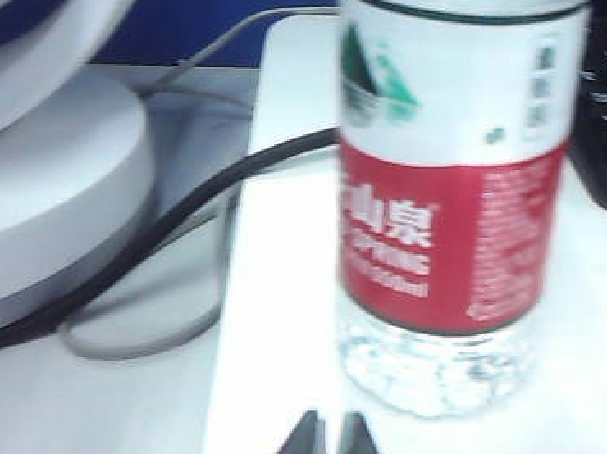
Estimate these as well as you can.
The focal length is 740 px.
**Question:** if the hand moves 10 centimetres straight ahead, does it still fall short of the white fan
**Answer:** yes

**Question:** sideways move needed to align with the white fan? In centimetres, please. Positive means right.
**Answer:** -17.0

